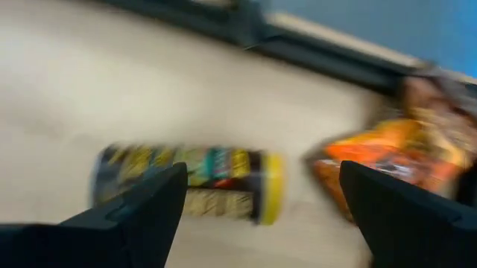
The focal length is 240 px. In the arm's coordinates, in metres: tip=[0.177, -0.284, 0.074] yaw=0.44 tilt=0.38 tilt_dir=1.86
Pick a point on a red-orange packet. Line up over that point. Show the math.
Red-orange packet: at (387, 159)
Going straight down, the gripper lands at: (248, 160)
Gap right in the image ≈ 0.101 m
Gap up in the image ≈ -0.001 m
Image right, in the arm's axes = (cos(yaw), sin(yaw)) = (cos(0.44), sin(0.44)) = (0.905, 0.426)
Image up, in the arm's axes = (-sin(yaw), cos(yaw)) = (-0.426, 0.905)
Move = gap right · image right + gap up · image up = 0.101 · (0.905, 0.426) + (-0.001) · (-0.426, 0.905) = (0.092, 0.042) m
New position = tip + move = (0.177, -0.284) + (0.092, 0.042) = (0.269, -0.242) m
Length of the move = √(0.092² + 0.042²) = 0.101 m
Lined up already (within 0.02 m)? 0.101 ≥ 0.02, so no
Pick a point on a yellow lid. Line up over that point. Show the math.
Yellow lid: at (273, 189)
Going straight down, the gripper lands at: (248, 160)
Gap right in the image ≈ 0.017 m
Gap up in the image ≈ -0.019 m
Image right, in the arm's axes = (cos(yaw), sin(yaw)) = (cos(0.44), sin(0.44)) = (0.905, 0.426)
Image up, in the arm's axes = (-sin(yaw), cos(yaw)) = (-0.426, 0.905)
Move = gap right · image right + gap up · image up = 0.017 · (0.905, 0.426) + (-0.019) · (-0.426, 0.905) = (0.023, -0.010) m
New position = tip + move = (0.177, -0.284) + (0.023, -0.010) = (0.200, -0.294) m
Length of the move = √(0.023² + (-0.010)²) = 0.025 m
Lined up already (within 0.02 m)? 0.025 ≥ 0.02, so no
